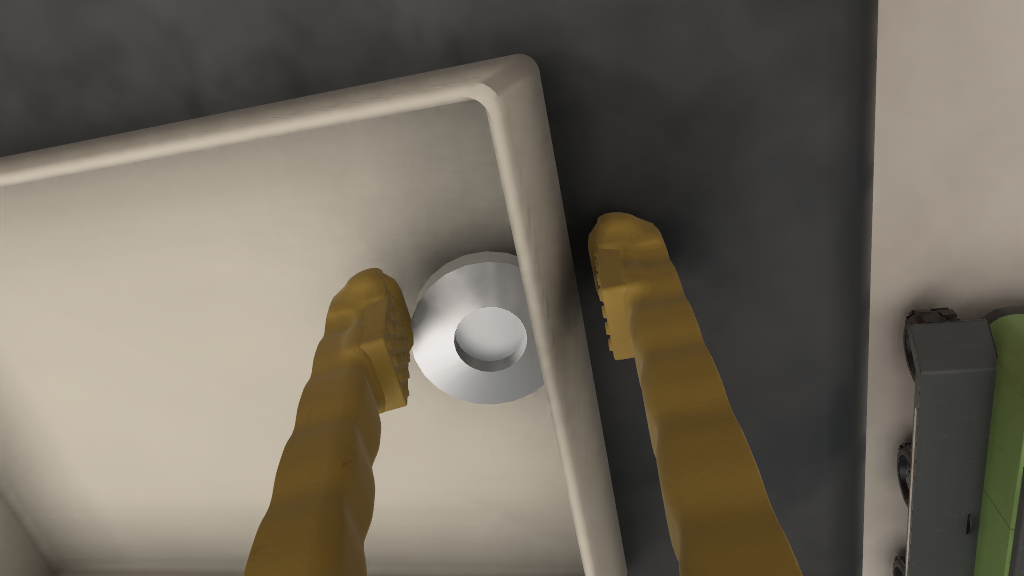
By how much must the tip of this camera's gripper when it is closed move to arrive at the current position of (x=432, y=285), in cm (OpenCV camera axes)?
(-1.7, 0.0, -0.5)

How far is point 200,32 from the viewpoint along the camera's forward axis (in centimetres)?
17.1

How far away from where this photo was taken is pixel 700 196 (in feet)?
0.542

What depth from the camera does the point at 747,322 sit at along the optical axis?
17.8cm

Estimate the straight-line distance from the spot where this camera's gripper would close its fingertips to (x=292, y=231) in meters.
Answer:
0.066

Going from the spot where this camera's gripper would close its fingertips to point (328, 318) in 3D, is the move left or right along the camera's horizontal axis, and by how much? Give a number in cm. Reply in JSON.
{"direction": "left", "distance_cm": 4.2}

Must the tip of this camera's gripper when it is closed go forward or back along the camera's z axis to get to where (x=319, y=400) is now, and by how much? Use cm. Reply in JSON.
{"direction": "back", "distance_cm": 5.2}

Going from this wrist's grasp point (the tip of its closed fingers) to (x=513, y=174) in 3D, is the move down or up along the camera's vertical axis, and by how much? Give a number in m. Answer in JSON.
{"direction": "up", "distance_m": 0.021}

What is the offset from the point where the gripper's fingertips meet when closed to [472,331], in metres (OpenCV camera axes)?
(-0.008, 0.012, 0.006)

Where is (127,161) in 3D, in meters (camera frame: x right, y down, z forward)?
(-0.081, -0.027, 0.135)

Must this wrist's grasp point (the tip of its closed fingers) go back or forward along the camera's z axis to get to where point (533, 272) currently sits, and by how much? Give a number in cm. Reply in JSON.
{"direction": "back", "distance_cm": 4.5}

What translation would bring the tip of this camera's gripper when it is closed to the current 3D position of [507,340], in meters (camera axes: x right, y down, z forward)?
(0.002, 0.015, 0.007)

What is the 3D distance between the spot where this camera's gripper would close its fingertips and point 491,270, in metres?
0.008

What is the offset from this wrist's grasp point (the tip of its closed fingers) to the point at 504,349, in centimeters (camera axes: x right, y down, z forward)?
(0.1, 1.8, 0.8)

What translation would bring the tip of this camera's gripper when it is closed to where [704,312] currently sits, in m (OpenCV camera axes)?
(0.057, 0.007, 0.006)

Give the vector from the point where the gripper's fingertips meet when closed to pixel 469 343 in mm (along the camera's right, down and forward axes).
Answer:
(-8, 16, 7)

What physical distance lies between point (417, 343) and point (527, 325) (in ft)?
0.100

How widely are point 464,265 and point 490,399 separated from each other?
42 mm

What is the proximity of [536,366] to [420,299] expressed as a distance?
38 mm

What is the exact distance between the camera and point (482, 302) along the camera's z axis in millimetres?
169
